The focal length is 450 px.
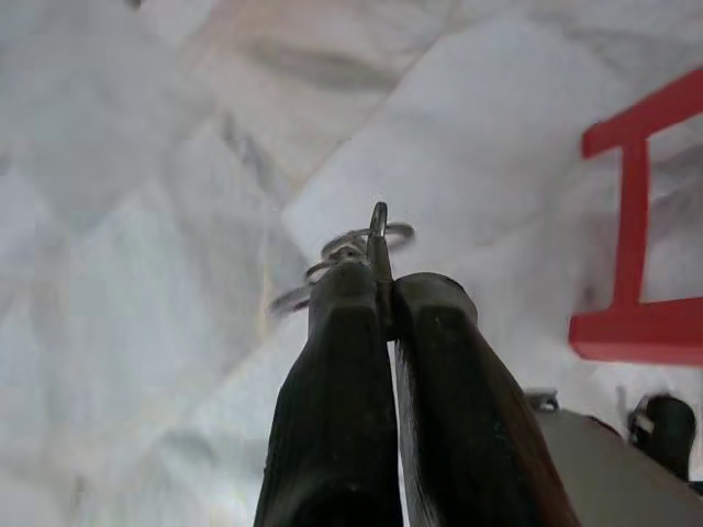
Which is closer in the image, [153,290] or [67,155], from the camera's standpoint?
[153,290]

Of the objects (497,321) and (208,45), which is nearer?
(497,321)

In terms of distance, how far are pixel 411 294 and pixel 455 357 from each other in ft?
0.06

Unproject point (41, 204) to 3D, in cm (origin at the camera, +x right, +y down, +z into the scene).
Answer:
(-54.4, -10.2, 76.2)

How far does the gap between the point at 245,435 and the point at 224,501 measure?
10.0cm

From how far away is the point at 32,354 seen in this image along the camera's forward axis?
2.251ft

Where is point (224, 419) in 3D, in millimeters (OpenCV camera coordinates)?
(-192, 227, 646)

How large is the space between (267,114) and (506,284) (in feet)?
1.44

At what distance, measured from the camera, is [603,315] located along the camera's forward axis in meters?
0.55

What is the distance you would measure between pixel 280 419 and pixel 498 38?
73.5 centimetres

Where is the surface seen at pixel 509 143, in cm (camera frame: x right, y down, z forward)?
(22.2, -17.5, 64.7)

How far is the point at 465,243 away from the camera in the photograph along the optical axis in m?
0.64

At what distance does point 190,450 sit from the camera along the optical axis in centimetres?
64.9

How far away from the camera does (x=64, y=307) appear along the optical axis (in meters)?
0.69

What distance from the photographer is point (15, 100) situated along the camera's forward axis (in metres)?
0.84

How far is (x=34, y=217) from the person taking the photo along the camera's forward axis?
75.4 centimetres

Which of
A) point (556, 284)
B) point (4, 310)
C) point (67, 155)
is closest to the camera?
point (556, 284)

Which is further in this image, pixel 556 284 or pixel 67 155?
pixel 67 155

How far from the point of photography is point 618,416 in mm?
599

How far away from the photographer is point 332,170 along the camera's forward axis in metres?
0.67

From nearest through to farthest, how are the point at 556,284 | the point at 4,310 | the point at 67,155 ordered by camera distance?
1. the point at 556,284
2. the point at 4,310
3. the point at 67,155

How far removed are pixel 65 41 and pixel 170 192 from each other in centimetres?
43.8

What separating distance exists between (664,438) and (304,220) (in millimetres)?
556
